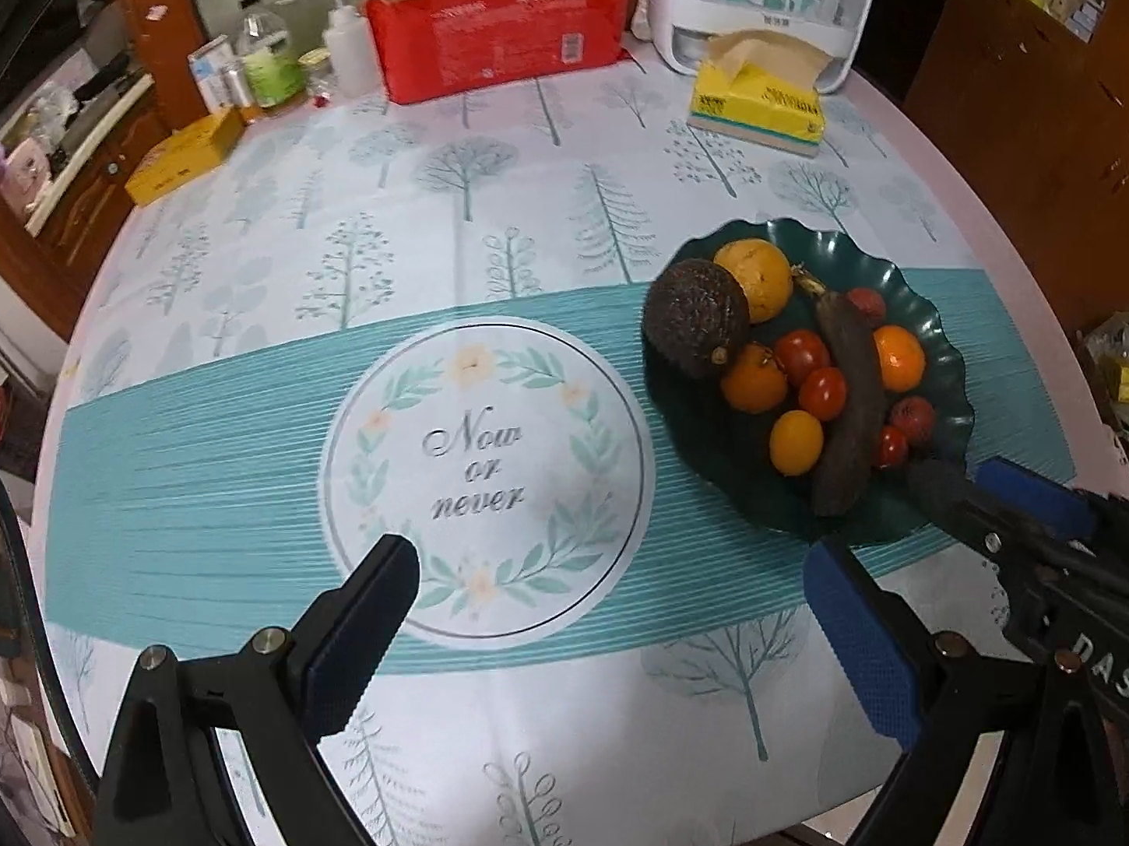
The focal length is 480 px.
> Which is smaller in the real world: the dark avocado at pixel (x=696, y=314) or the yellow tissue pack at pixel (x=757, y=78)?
the dark avocado
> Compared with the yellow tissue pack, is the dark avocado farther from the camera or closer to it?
closer
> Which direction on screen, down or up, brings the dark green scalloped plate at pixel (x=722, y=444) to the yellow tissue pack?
up
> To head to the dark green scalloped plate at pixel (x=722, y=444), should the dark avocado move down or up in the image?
down
